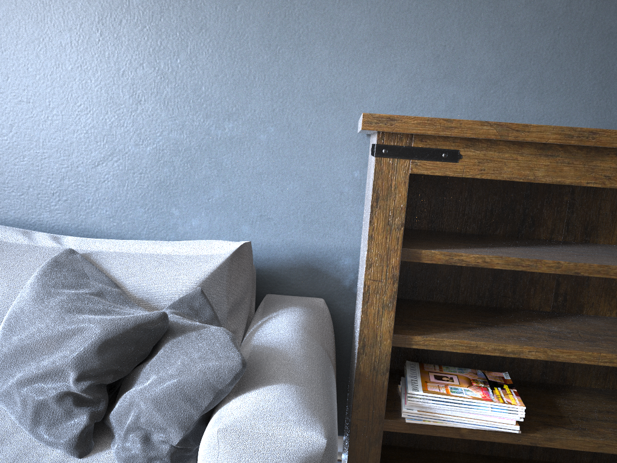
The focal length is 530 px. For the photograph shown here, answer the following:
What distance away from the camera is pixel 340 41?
65.2 inches

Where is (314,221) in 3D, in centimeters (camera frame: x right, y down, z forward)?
(2, -6, 176)

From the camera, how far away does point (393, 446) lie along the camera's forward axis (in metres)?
1.83

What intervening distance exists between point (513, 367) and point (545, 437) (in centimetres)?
35

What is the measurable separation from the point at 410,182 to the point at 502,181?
28 cm

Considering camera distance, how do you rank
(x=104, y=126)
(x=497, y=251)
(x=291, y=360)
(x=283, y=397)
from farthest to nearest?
(x=104, y=126)
(x=497, y=251)
(x=291, y=360)
(x=283, y=397)

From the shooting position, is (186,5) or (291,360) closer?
(291,360)

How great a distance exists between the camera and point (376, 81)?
1.67 m

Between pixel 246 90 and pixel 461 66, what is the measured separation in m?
0.67

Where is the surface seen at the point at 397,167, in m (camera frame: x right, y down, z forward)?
(0.22, -0.18, 1.29)

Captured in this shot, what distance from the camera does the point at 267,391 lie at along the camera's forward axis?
3.53 feet

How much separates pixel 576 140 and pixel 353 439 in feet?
3.05

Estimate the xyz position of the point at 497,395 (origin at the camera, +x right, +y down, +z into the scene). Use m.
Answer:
(0.52, 0.43, 1.46)

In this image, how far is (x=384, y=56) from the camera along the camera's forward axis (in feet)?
5.43

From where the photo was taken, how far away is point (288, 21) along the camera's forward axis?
5.44 ft

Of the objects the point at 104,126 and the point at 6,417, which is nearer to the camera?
the point at 6,417

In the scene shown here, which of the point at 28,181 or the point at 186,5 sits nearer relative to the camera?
the point at 186,5

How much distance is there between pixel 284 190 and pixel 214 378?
0.82 metres

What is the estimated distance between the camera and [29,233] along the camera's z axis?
1617mm

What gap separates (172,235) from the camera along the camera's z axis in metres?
1.81

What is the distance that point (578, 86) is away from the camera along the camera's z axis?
163cm

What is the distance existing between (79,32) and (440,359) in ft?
5.18

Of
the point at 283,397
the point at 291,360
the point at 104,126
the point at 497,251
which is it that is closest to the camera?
the point at 283,397
